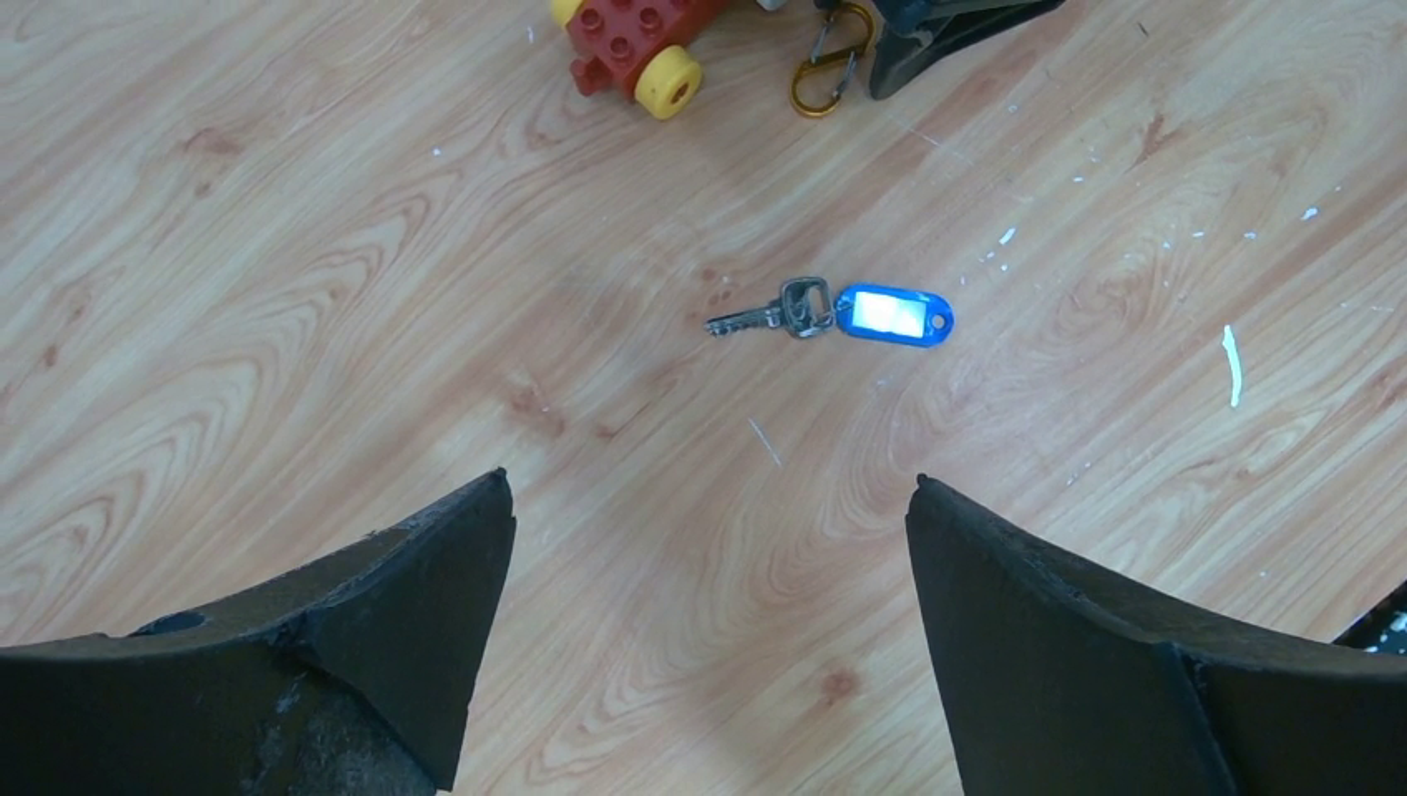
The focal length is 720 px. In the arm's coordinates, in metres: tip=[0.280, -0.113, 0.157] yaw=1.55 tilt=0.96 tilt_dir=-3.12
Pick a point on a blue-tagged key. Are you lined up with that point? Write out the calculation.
Blue-tagged key: at (901, 315)
Where the gripper would land if it went straight down: (731, 471)
Error right in the image ≈ 0.070 m
Error up in the image ≈ 0.064 m
Image right, in the arm's axes = (cos(yaw), sin(yaw)) = (cos(1.55), sin(1.55)) = (0.021, 1.000)
Image up, in the arm's axes = (-sin(yaw), cos(yaw)) = (-1.000, 0.021)
Move = error right * image right + error up * image up = 0.070 * (0.021, 1.000) + 0.064 * (-1.000, 0.021) = (-0.063, 0.071) m
New position = tip + move = (0.280, -0.113) + (-0.063, 0.071) = (0.217, -0.042) m
Length of the move = sqrt((-0.063)^2 + 0.071^2) = 0.095 m
Lined up (within 0.02 m)? 0.095 >= 0.02, so no
